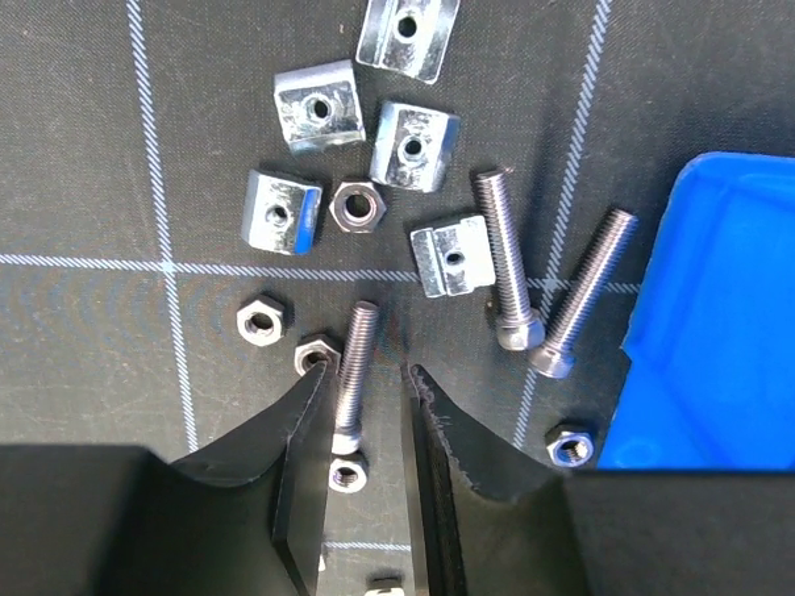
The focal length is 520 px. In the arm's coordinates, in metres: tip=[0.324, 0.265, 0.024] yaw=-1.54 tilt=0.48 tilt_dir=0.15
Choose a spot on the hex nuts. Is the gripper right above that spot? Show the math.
Hex nuts: pixel (315, 351)
Going straight down, the gripper lands at: (368, 366)
Offset right in the image ~ -0.016 m
Offset up in the image ~ 0.005 m
Image right, in the arm's axes = (cos(yaw), sin(yaw)) = (cos(-1.54), sin(-1.54)) = (0.031, -1.000)
Image up, in the arm's axes = (-sin(yaw), cos(yaw)) = (1.000, 0.031)
Move = offset right * image right + offset up * image up = -0.016 * (0.031, -1.000) + 0.005 * (1.000, 0.031) = (0.005, 0.016) m
Goal = tip + move = (0.324, 0.265) + (0.005, 0.016) = (0.329, 0.281) m
Distance to move = sqrt(0.005**2 + 0.016**2) = 0.017 m
Lined up (within 0.02 m)? 0.017 < 0.02, so yes
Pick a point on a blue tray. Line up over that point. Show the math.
Blue tray: pixel (729, 316)
Going straight down, the gripper lands at: (368, 366)
Offset right in the image ~ 0.079 m
Offset up in the image ~ 0.034 m
Image right, in the arm's axes = (cos(yaw), sin(yaw)) = (cos(-1.54), sin(-1.54)) = (0.031, -1.000)
Image up, in the arm's axes = (-sin(yaw), cos(yaw)) = (1.000, 0.031)
Move = offset right * image right + offset up * image up = 0.079 * (0.031, -1.000) + 0.034 * (1.000, 0.031) = (0.036, -0.078) m
Goal = tip + move = (0.324, 0.265) + (0.036, -0.078) = (0.360, 0.187) m
Distance to move = sqrt(0.036**2 + (-0.078)**2) = 0.086 m
Lined up before the move (within 0.02 m)? 0.086 >= 0.02, so no
